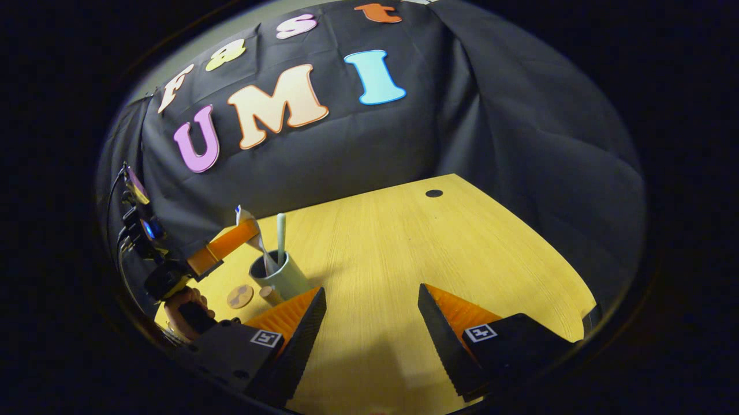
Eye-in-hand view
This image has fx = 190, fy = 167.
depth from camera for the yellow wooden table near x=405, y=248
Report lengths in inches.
13.3 inches
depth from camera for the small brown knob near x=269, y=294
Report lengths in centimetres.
17.7 centimetres
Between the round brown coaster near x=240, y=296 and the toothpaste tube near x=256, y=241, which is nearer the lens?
The toothpaste tube
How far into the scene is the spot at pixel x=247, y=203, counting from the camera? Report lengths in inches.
26.1 inches
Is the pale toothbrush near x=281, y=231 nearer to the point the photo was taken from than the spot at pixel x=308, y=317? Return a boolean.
False
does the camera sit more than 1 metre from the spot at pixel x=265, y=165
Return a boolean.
False
